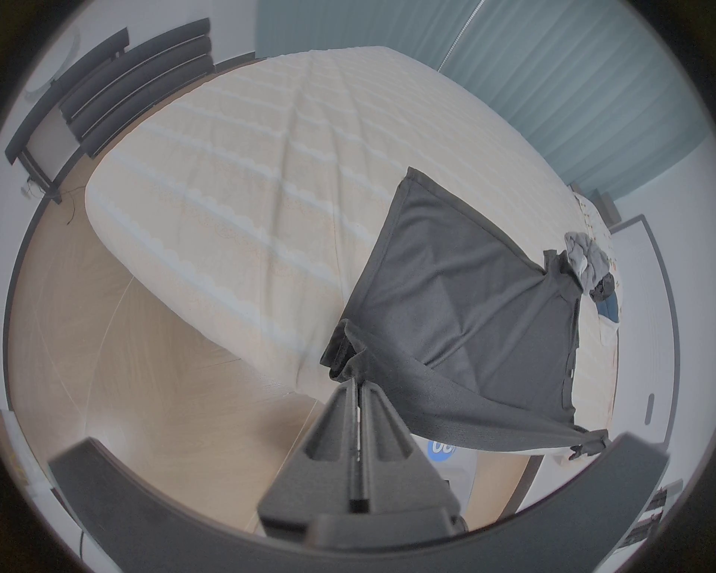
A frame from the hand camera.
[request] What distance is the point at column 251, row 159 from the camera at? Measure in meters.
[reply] Approximately 0.216m.
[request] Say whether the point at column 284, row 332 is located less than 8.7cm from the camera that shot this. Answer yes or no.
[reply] No.
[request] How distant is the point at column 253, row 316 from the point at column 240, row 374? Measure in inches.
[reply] approx 18.8in
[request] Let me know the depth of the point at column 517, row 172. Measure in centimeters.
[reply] 44.9cm from the camera.
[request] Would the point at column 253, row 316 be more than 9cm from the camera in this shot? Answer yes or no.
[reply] Yes.
